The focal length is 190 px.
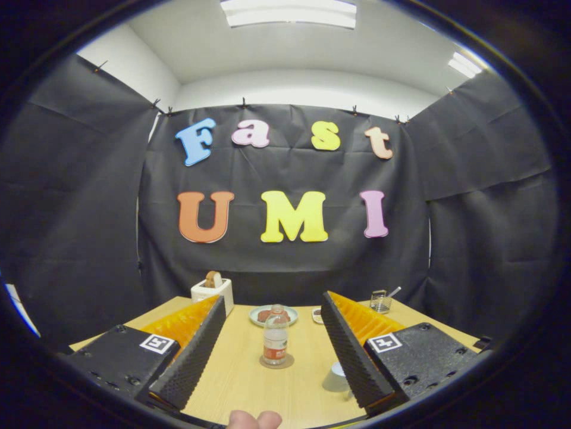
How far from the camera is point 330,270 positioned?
94.8 centimetres

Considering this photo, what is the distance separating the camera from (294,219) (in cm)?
101.2

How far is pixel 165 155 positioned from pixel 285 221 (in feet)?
2.958

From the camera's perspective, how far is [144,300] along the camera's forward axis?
797 millimetres

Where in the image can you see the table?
(243, 381)

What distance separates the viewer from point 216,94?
1399mm

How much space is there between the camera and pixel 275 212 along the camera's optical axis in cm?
101.7

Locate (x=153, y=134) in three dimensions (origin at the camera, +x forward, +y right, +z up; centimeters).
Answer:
(101.9, -89.8, 65.2)

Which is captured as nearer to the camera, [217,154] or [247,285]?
[247,285]

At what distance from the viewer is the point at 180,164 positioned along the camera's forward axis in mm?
1048

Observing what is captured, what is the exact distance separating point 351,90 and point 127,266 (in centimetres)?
236.5

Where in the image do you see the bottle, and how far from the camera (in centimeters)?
(275, 341), 36.1 centimeters

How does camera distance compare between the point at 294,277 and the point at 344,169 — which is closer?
the point at 294,277

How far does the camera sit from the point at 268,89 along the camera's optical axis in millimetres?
1403

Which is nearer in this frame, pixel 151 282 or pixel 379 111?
pixel 151 282

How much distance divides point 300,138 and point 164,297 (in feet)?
4.522

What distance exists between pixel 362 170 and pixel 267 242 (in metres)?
0.777

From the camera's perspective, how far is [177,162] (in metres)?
1.046

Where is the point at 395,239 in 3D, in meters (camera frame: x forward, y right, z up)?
(1.044, 0.669, -0.163)
